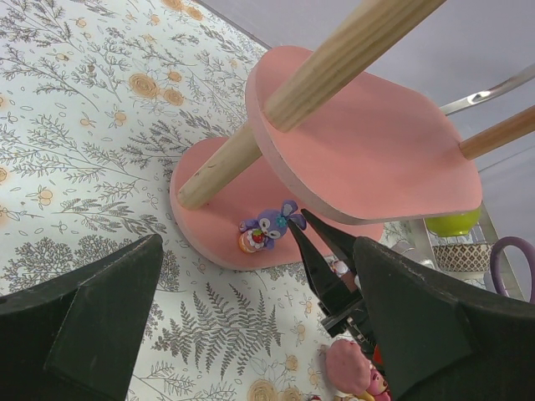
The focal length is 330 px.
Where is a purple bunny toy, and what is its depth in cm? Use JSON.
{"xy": [261, 231], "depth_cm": 37.0}
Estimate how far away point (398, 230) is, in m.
0.655
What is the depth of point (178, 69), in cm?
48.0
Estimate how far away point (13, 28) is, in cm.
36.0
